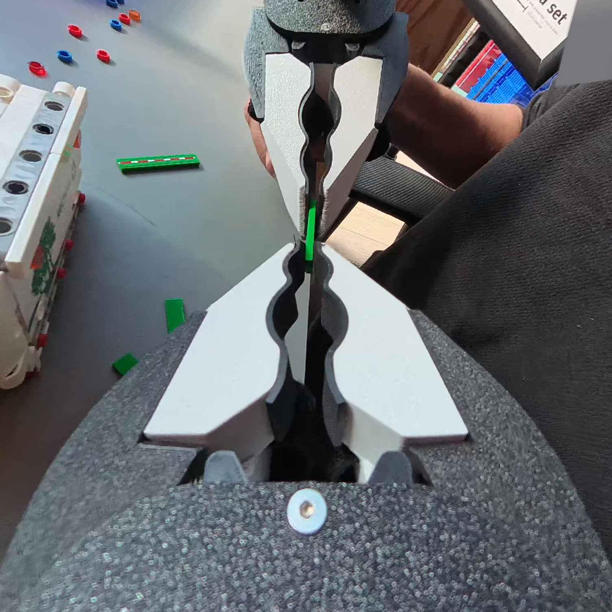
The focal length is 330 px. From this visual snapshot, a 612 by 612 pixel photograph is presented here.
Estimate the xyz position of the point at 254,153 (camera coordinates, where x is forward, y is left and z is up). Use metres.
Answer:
(0.245, 0.039, 0.118)

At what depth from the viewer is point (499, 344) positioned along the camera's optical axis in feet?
0.609

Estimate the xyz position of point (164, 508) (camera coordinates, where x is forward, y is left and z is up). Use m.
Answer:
(0.053, 0.021, -0.030)

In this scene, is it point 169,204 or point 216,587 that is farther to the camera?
point 169,204

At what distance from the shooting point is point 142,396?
0.074 m

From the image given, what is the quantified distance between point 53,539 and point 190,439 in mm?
23

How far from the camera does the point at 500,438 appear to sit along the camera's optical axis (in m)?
0.065

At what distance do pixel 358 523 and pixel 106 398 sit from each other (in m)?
0.058

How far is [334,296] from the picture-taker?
102mm

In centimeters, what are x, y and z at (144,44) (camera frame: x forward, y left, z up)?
(24.6, 12.7, 20.7)

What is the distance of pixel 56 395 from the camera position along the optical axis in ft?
0.435

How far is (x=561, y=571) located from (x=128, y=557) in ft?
0.193

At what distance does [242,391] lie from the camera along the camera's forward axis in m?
0.074

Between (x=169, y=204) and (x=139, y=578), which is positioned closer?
(x=139, y=578)

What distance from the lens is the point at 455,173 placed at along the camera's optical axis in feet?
1.076

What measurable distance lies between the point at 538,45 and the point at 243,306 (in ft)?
1.774

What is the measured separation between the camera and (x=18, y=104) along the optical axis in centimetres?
11.6

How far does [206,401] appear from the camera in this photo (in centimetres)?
7.3
